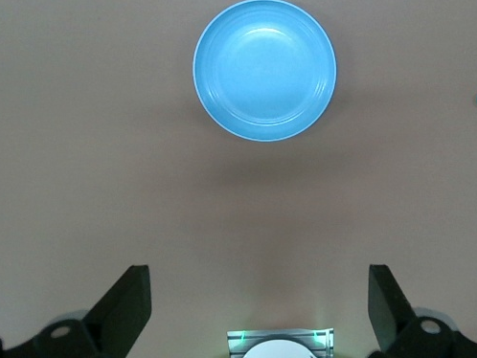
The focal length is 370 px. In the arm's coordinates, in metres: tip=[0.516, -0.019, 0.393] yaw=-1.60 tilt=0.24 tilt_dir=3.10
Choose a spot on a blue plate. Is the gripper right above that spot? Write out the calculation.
Blue plate: pixel (264, 61)
Where the gripper would land: (276, 88)
Offset right in the image: about -0.015 m
Offset up in the image: about 0.039 m
Image right, in the arm's axes = (cos(yaw), sin(yaw)) = (cos(-1.60), sin(-1.60)) = (-0.029, -1.000)
Image up, in the arm's axes = (-sin(yaw), cos(yaw)) = (1.000, -0.029)
Move = offset right * image right + offset up * image up = -0.015 * (-0.029, -1.000) + 0.039 * (1.000, -0.029) = (0.039, 0.014) m
Target = tip + move = (0.516, -0.019) + (0.039, 0.014) = (0.555, -0.005) m
Distance to move = sqrt(0.039^2 + 0.014^2) = 0.041 m
Lined up (within 0.02 m)? 0.041 >= 0.02, so no
